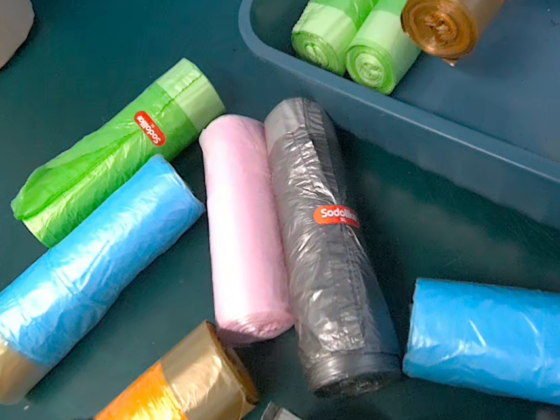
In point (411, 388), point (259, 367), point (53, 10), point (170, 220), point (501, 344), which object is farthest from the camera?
point (53, 10)

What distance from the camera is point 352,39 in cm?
29.5

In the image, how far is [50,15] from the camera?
0.500 m

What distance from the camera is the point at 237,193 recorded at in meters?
0.261

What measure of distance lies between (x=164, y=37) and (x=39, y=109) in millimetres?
132

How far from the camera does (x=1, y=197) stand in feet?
1.215

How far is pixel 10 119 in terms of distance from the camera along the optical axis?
42.1 centimetres

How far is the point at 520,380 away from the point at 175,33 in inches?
15.07

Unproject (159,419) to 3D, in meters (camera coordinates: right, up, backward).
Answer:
(-0.054, -0.089, -0.205)

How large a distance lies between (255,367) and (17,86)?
374mm

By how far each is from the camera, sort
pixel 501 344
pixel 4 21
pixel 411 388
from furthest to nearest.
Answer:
pixel 4 21 > pixel 411 388 > pixel 501 344

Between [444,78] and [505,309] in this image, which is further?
[444,78]

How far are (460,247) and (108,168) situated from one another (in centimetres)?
22.7

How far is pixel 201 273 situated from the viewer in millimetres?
284

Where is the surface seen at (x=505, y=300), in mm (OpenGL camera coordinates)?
(98, -36, -188)

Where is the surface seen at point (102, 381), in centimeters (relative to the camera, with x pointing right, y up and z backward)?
(-10.4, -9.4, -26.7)

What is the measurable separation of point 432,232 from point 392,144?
0.053 m

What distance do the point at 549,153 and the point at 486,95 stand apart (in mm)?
55

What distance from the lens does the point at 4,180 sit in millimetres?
379

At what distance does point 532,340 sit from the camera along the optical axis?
0.177m

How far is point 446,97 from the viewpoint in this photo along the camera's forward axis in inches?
11.62

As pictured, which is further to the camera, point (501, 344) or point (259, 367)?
point (259, 367)

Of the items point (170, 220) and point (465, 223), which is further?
point (170, 220)
